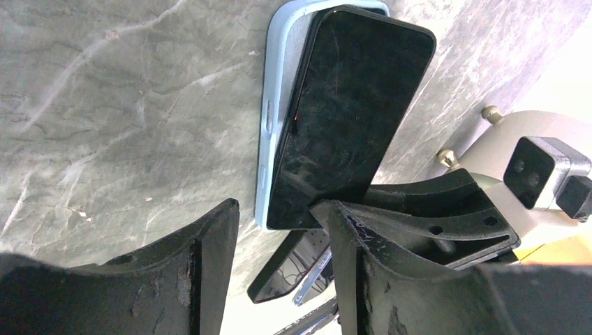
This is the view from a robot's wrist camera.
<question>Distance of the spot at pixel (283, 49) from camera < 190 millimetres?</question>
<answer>Yes.</answer>
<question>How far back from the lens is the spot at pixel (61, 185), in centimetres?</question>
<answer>Its depth is about 11.2 centimetres.</answer>
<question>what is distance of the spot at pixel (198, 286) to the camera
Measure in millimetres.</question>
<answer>The depth is 90 millimetres.</answer>
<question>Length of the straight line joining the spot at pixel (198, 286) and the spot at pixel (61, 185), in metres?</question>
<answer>It's about 0.070 metres.</answer>
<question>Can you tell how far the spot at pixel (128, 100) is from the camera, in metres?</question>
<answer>That's 0.110 metres.</answer>
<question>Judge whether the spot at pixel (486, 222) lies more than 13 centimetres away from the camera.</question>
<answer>Yes.</answer>
